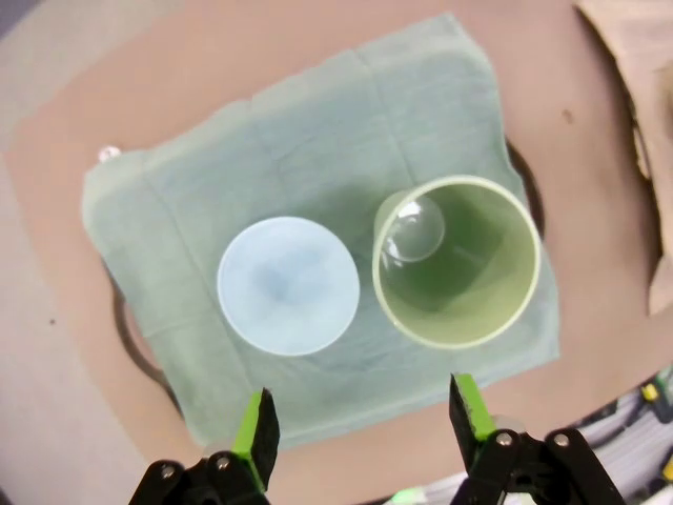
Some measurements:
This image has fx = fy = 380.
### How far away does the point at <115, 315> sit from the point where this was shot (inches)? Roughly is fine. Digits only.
14

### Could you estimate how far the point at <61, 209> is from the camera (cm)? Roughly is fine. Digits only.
31

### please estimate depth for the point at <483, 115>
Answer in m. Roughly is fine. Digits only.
0.27

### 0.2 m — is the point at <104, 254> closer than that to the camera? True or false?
false

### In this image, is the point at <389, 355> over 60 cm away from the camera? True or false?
false

